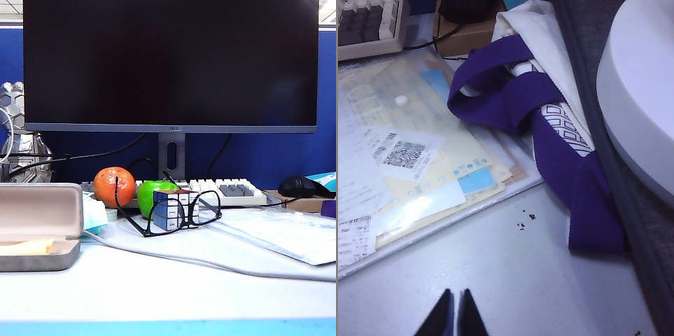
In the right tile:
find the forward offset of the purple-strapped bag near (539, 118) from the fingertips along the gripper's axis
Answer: Approx. 163 mm.
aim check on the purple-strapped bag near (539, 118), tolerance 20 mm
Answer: Nope.
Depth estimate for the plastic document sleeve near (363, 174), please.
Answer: Approx. 263 mm.
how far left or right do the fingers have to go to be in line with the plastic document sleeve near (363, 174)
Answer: 95 mm left.
